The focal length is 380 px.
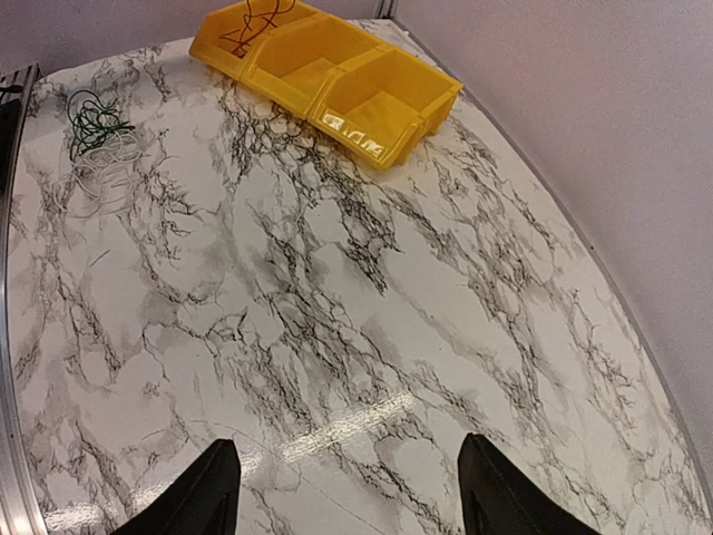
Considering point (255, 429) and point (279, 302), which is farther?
point (279, 302)

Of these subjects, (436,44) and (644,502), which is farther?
(436,44)

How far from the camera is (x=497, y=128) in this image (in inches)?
22.50

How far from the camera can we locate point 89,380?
0.920 ft

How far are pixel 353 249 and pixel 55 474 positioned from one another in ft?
1.21

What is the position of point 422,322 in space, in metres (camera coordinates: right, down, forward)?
(0.074, 0.057, 0.372)

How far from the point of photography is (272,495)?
10.63 inches

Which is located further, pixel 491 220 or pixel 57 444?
pixel 491 220

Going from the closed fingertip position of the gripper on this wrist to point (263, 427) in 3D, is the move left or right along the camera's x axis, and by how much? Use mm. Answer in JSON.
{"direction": "left", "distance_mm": 71}

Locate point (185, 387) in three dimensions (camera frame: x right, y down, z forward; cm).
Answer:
(-13.9, 10.6, 30.0)

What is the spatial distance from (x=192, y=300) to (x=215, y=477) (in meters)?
0.29

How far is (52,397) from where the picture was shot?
0.865 feet

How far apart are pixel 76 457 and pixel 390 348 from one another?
308 mm

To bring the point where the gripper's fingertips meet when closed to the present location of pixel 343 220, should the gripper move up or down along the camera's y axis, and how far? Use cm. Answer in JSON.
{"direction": "up", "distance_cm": 10.0}

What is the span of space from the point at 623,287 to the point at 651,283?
0.152 feet

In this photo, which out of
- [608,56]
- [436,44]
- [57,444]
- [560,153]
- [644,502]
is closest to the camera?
[57,444]

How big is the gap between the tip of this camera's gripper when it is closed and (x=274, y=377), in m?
0.24

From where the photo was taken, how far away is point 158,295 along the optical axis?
334 millimetres

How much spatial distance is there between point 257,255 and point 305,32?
348 mm

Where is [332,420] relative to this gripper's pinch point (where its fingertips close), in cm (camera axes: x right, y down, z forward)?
(-1.4, 8.2, 21.7)

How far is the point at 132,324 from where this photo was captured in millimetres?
315

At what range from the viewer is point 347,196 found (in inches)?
17.00

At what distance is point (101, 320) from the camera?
309 millimetres

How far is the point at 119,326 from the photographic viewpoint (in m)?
0.31

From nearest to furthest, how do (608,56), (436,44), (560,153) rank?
(608,56) → (560,153) → (436,44)

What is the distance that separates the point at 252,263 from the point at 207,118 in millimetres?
229

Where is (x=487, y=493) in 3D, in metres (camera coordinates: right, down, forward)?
(0.032, 0.053, 0.074)
